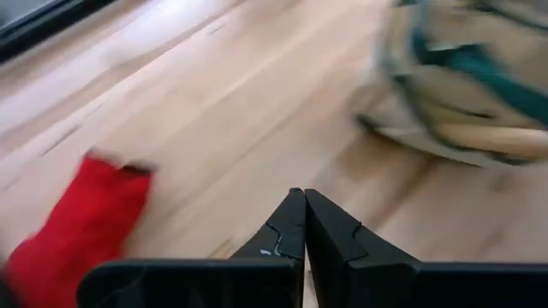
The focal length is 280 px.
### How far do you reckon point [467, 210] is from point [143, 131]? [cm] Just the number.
39.1

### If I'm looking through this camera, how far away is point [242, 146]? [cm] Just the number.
32.1

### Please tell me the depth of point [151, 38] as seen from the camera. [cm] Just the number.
34.6

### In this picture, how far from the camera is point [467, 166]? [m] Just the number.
0.341

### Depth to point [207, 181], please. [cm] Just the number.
30.7

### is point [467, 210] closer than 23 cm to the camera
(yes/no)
No

